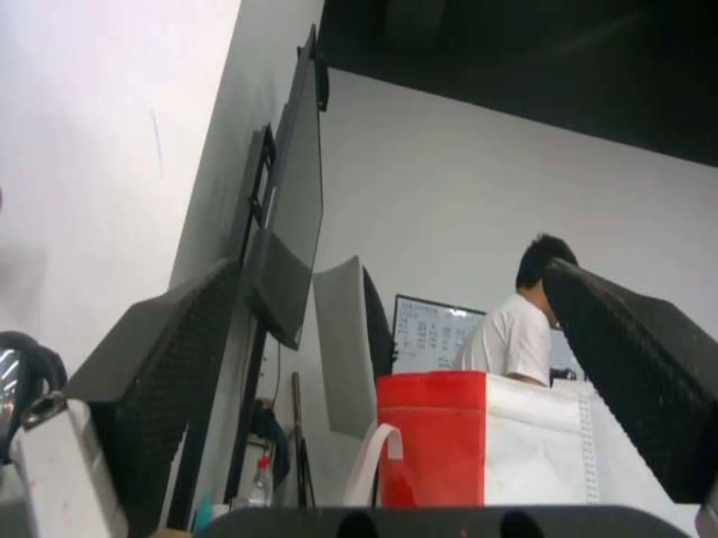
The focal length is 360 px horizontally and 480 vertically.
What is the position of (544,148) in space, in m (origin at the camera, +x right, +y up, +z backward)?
(1.746, 0.852, -3.437)

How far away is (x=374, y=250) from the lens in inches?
122.10

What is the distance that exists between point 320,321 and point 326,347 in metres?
0.110

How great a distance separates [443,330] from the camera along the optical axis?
272.3cm

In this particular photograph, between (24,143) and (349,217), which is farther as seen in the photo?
(349,217)

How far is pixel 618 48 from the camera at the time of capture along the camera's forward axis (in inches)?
135.47

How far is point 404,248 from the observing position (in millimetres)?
3116

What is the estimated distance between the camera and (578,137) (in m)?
3.480

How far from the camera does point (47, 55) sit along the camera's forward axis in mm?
966

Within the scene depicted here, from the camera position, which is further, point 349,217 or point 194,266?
point 349,217

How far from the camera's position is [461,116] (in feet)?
11.355

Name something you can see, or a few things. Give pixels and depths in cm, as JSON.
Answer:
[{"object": "bag", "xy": [523, 441], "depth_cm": 32.3}]

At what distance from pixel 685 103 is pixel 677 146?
29.4cm

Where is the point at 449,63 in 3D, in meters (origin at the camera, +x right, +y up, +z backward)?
(0.875, 1.503, -3.561)

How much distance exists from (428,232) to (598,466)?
2891mm

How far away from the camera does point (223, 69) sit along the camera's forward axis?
990mm

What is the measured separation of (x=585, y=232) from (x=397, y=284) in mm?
1764

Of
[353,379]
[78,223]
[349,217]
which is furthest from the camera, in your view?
[349,217]
